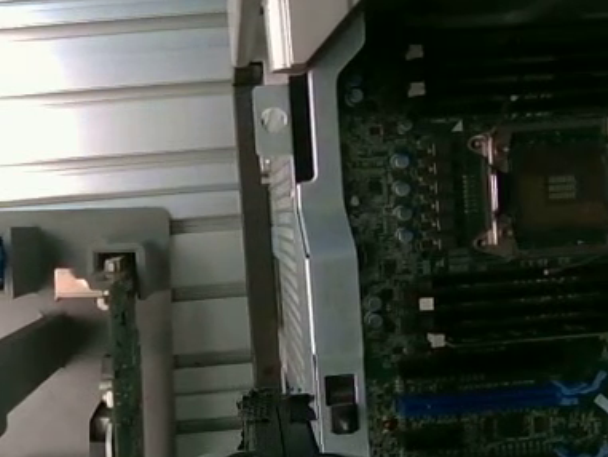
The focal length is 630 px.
Please compute the straight-line distance between the spot at (241,55) and the gpu @ (122,381). Measure in centimetres. No need to be exact. 16
need distance the spot at (441,8) to the motherboard @ (530,243)
Measure in centimetres. No need to be exact. 14
Please give distance of the spot at (165,253) from the spot at (522,240). Measure in centimetres. No need to be exact. 20
